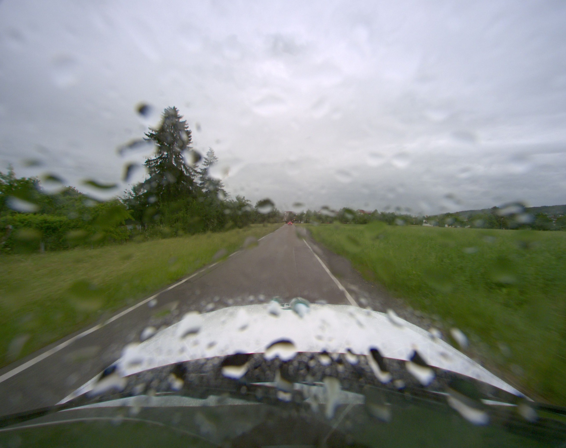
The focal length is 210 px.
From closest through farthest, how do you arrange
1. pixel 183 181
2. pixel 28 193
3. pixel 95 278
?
pixel 95 278 → pixel 28 193 → pixel 183 181

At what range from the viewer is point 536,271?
14.7 feet

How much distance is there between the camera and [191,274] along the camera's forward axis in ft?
22.0

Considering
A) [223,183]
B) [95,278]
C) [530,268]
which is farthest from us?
[223,183]

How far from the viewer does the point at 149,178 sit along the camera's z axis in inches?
1132

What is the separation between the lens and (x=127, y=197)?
3092 cm

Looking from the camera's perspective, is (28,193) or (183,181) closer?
(28,193)

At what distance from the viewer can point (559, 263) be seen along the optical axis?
16.9ft

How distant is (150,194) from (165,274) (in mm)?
28017

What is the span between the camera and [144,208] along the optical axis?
27861 mm

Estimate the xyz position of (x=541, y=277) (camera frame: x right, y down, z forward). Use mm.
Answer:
(5230, 1105, 4351)

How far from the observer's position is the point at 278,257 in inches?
383

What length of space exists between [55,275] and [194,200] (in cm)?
3058

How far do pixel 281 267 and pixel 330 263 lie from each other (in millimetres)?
2000

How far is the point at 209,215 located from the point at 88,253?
2143 centimetres

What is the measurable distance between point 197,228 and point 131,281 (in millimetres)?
22849

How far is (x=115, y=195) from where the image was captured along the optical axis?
2408 cm

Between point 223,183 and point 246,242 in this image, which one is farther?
point 223,183

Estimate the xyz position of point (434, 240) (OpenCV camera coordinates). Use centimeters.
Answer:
(737, 86, 1054)

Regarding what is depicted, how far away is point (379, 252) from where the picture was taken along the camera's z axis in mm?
7069

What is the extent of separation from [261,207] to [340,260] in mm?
57201

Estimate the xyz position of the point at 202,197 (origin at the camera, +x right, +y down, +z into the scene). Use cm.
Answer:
(-1192, -355, 2995)

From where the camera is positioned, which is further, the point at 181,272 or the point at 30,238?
the point at 30,238
